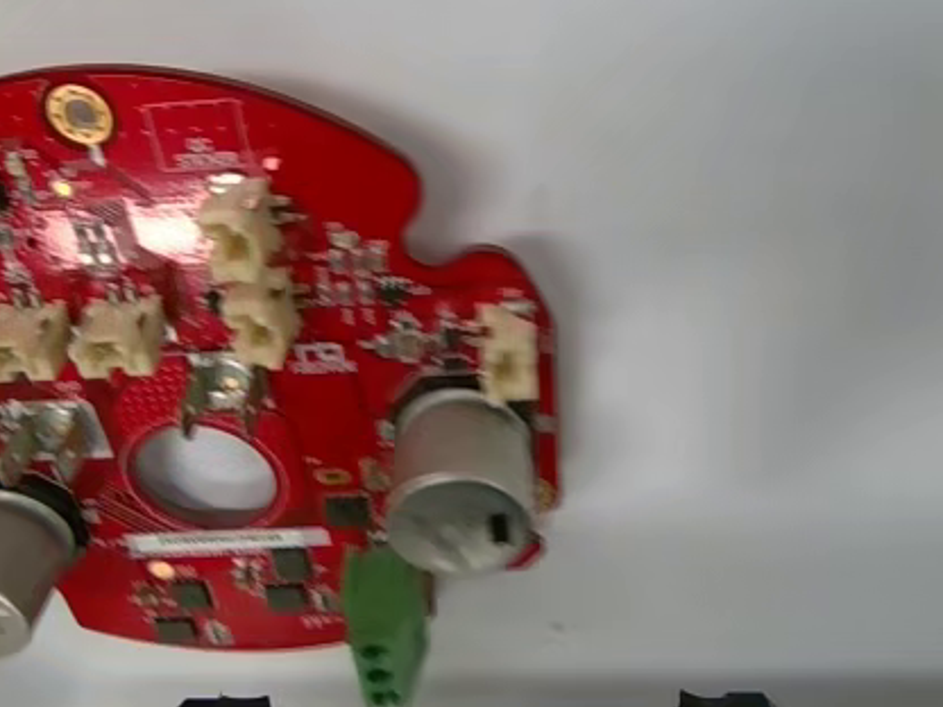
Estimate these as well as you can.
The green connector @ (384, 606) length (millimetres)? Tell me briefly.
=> around 21 mm
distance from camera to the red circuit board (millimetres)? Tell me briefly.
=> It's roughly 100 mm from the lens.
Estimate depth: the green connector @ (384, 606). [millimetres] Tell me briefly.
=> It's about 115 mm away.
